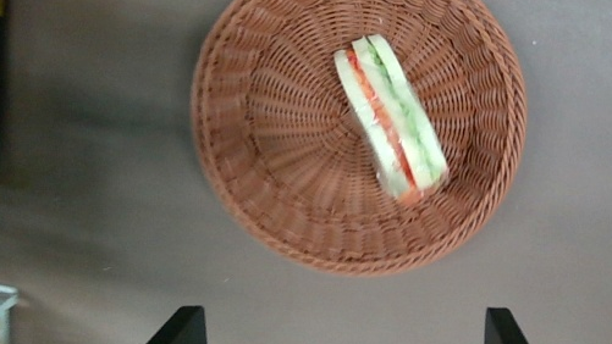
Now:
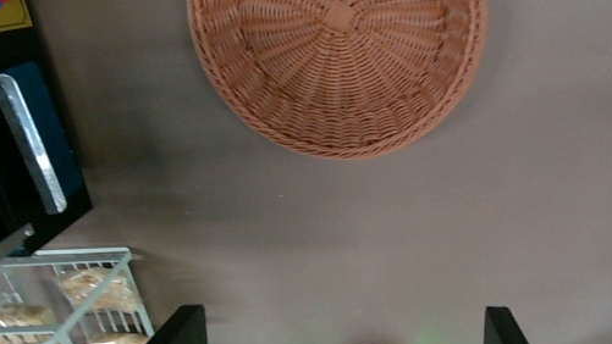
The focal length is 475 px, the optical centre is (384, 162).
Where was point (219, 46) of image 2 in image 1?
[218, 109]
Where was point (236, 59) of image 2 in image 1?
[231, 126]
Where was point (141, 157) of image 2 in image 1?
[74, 193]
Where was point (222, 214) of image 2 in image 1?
[149, 281]
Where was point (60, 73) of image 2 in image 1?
[12, 74]
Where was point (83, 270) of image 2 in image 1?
out of view
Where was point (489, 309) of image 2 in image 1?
on the gripper
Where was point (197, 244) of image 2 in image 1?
[104, 307]
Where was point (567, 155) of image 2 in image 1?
[542, 320]
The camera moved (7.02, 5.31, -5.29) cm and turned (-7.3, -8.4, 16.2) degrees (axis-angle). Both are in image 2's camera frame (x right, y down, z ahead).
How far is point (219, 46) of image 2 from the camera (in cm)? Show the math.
In image 1: (218, 109)
Lens distortion: small
Without the rotation = (218, 109) rotated by (7.3, 8.4, -16.2) degrees = (274, 89)
Disparity in x = 274 - 219 = 55 px
Pixels from centre = 274 - 384 = -110 px
Depth = (focal length · move right - pixels from centre · move ahead) / disparity = (475 · 7.02 - (-110) · (-5.29)) / 55 = (3334.5 - 581.9) / 55 = 2752.6 / 55 = 50.0 cm
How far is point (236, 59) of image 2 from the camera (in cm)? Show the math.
In image 1: (231, 126)
Lens distortion: small
Without the rotation = (231, 126) rotated by (7.3, 8.4, -16.2) degrees = (291, 101)
Disparity in x = 291 - 236 = 55 px
Pixels from centre = 291 - 384 = -93 px
Depth = (focal length · move right - pixels from centre · move ahead) / disparity = (475 · 7.02 - (-93) · (-5.29)) / 55 = (3334.5 - 491.97) / 55 = 2842.53 / 55 = 51.7 cm
